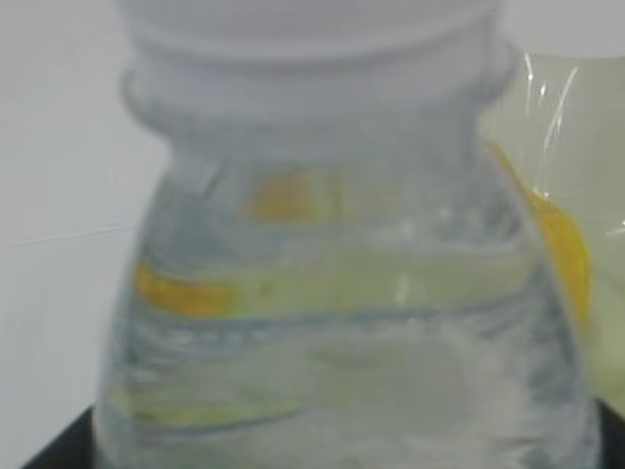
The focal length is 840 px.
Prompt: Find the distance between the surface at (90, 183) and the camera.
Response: 40.2cm

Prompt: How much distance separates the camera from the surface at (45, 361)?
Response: 29.8cm

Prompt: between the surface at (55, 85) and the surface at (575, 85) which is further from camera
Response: the surface at (55, 85)

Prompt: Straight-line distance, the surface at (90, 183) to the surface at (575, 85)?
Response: 22.3cm

